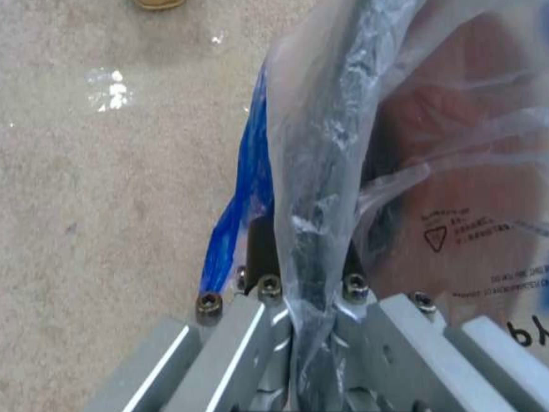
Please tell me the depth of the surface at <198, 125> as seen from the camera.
The surface at <198, 125> sits 43 cm from the camera.
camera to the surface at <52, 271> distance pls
The distance from the camera to the surface at <52, 271> is 38 cm.
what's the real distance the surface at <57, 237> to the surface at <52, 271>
As the crow flies, the surface at <57, 237> to the surface at <52, 271> is 3 cm.
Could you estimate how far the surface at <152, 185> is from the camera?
The surface at <152, 185> appears at a camera distance of 41 cm.
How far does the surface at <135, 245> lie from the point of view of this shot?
From where the picture was taken, the surface at <135, 245> is about 40 cm away.
